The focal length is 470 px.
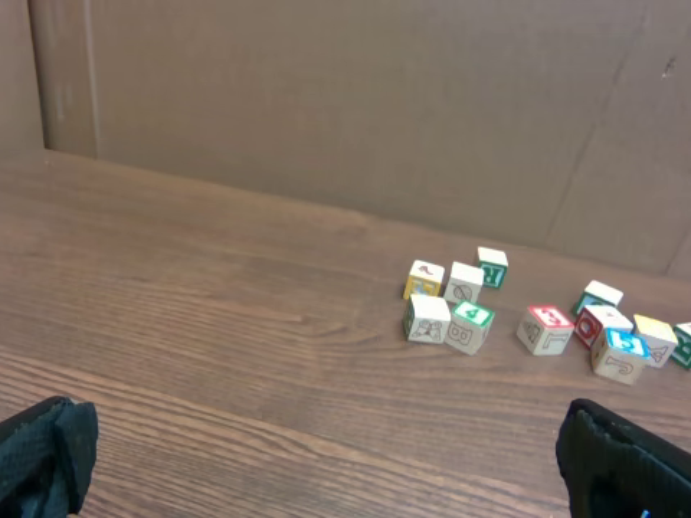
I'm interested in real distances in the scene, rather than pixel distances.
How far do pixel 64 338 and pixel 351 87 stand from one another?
0.427 m

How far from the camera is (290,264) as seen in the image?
48.4cm

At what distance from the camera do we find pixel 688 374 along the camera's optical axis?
0.431 meters

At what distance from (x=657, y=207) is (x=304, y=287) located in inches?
17.17

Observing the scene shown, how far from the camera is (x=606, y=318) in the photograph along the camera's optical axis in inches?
16.97

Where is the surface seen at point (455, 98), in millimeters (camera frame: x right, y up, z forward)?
(129, 190, 564)

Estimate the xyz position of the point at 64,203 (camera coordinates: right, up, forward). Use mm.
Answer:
(-330, 65, 521)

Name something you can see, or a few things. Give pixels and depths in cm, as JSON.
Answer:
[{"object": "plain brown cardboard wall", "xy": [350, 100], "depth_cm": 58.7}]

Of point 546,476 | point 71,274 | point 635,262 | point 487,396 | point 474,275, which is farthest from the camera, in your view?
point 635,262

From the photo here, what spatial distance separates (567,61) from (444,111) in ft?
0.451

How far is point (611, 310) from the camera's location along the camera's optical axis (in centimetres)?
44.5

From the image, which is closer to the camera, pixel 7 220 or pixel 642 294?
pixel 7 220

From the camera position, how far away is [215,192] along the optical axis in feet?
2.014

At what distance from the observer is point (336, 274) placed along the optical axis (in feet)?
1.579

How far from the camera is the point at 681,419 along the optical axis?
378 millimetres

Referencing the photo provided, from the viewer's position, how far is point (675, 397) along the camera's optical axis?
40.0 centimetres

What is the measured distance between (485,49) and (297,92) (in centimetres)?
22.8

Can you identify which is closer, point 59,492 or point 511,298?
point 59,492
